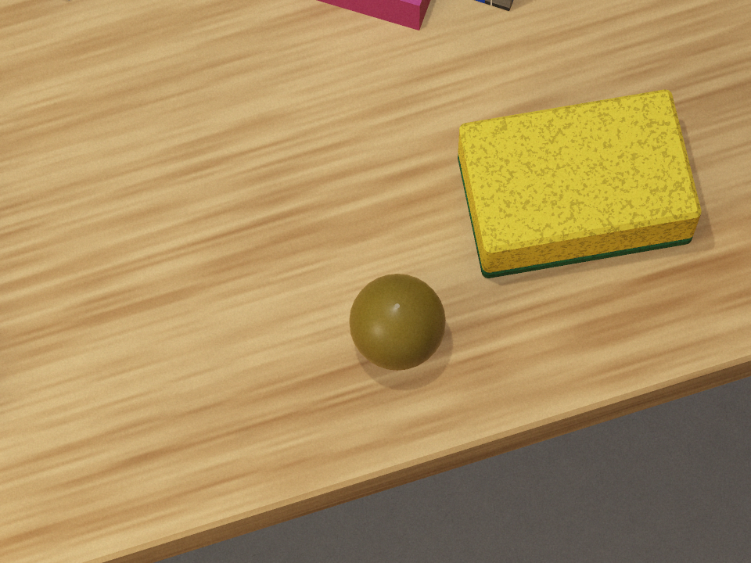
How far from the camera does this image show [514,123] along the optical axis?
85.9cm

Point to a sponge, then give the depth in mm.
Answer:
(577,183), 849 mm

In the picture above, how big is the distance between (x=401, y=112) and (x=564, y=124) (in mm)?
79

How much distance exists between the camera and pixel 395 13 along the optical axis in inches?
35.59

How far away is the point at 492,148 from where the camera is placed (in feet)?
2.804

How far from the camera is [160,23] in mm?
915

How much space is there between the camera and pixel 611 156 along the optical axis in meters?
0.853

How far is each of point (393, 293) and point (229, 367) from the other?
3.22 inches

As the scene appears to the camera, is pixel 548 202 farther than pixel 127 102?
No

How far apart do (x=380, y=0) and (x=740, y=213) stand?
182mm

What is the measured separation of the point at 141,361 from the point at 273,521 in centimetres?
8.7

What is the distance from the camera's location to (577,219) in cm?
84.3

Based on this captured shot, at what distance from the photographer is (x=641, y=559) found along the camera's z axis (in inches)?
62.79

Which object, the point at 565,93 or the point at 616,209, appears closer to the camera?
the point at 616,209

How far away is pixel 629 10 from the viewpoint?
0.913 meters

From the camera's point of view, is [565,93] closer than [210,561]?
Yes

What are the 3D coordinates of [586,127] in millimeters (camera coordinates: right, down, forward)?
(88, -65, 858)

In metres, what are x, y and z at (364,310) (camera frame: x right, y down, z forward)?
(-0.004, 0.012, 0.829)
